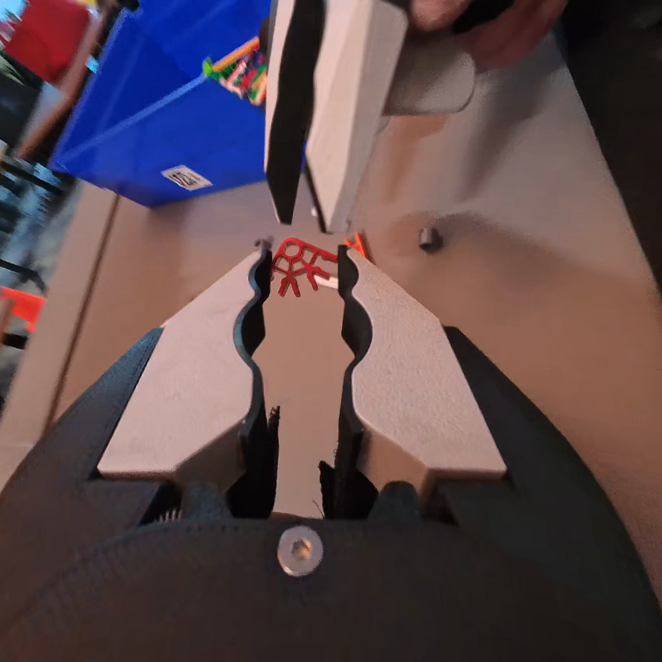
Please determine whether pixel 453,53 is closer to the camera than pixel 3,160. Yep.
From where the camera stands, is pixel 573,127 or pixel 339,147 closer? pixel 339,147
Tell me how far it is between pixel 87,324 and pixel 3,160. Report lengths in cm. 485.1
